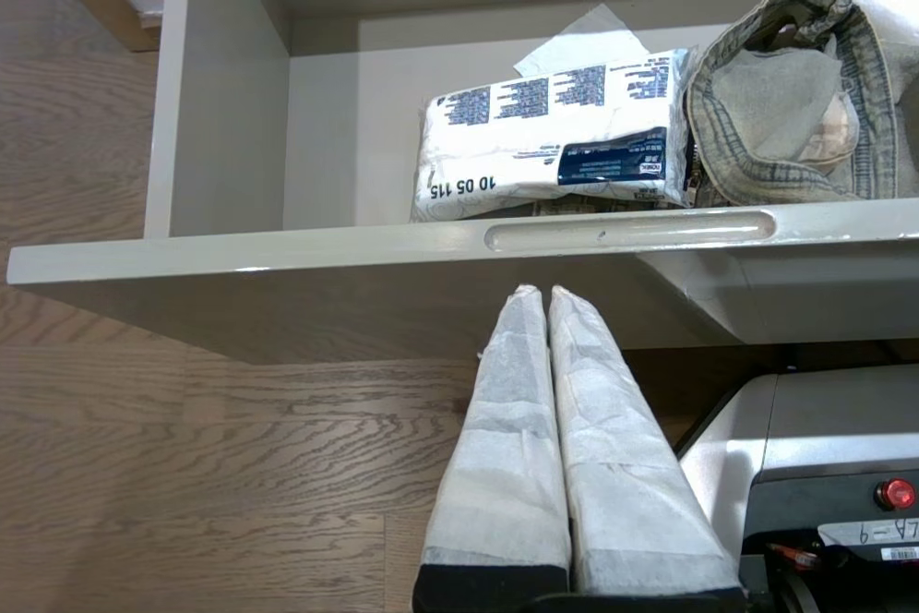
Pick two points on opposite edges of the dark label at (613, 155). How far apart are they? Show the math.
Real span ≈ 6.9 cm
Edge pixels: (560, 159), (665, 153)
Span in pixels = √((665 − 560)² + (159 − 153)²) = 105 px
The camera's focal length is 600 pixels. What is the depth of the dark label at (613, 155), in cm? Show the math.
Depth = focal length × real span ÷ span in pixels = 600 × 6.9 ÷ 105 = 39.4 cm
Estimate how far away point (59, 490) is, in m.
0.886
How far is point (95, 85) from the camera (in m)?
1.026
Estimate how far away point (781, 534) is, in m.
0.573
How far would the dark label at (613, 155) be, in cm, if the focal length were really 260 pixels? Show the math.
Depth = focal length × real span ÷ span in pixels = 260 × 6.9 ÷ 105 = 17.1 cm
